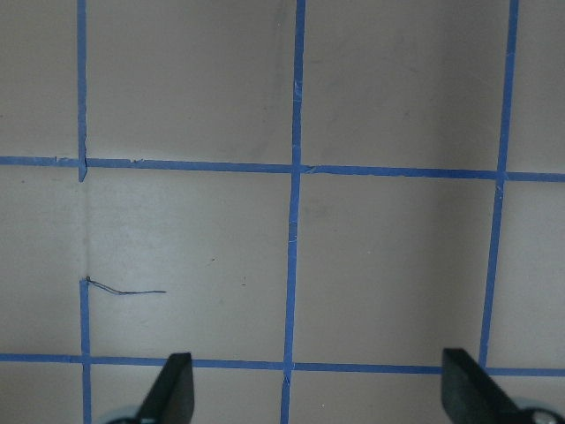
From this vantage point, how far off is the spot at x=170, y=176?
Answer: Approximately 47.5 cm
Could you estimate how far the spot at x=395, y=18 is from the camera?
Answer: Approximately 45.5 cm
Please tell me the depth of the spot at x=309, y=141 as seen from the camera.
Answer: Approximately 47.1 cm
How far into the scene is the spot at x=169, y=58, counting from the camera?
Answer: Approximately 45.9 cm
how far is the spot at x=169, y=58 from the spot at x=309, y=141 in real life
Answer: Approximately 18.1 cm
